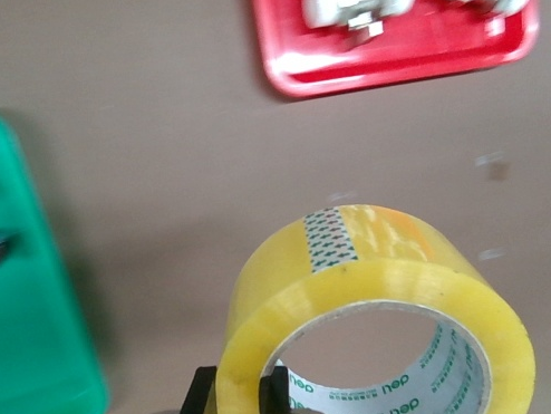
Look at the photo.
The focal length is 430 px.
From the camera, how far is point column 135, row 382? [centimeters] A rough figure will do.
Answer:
Roughly 47cm.
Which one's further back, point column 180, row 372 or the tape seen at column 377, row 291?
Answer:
It would be point column 180, row 372.
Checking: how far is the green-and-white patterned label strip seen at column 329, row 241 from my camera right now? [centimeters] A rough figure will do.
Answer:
Maybe 14cm.
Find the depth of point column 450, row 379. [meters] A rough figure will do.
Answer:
Close to 0.17m.
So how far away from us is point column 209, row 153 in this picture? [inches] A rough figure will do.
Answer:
18in, roughly.
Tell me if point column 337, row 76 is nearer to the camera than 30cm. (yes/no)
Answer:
No.
